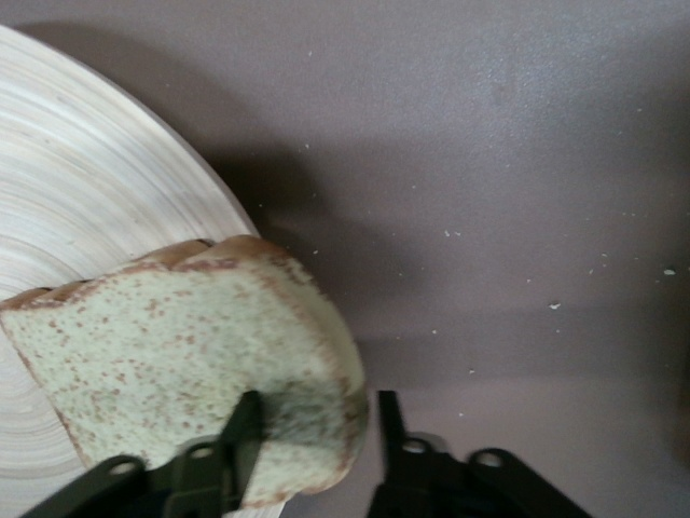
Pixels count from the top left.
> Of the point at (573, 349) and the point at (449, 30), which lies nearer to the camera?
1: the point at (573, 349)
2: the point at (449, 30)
2
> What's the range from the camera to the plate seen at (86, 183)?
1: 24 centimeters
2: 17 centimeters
2
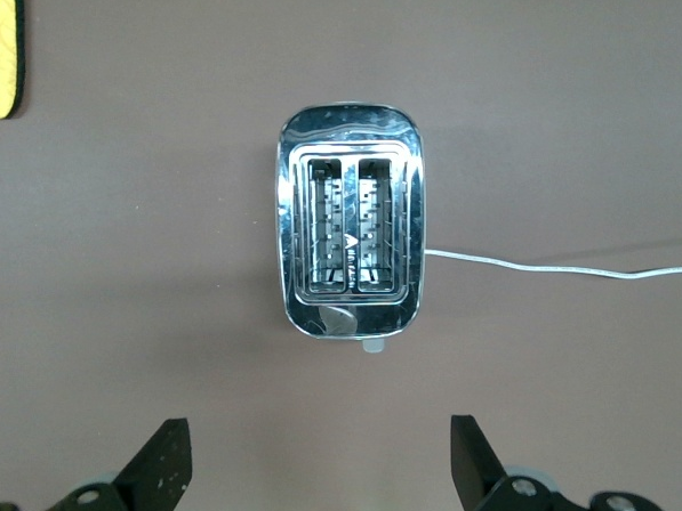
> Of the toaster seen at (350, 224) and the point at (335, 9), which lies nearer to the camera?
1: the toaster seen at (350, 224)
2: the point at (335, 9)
1
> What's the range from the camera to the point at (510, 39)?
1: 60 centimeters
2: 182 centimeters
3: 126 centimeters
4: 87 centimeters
1
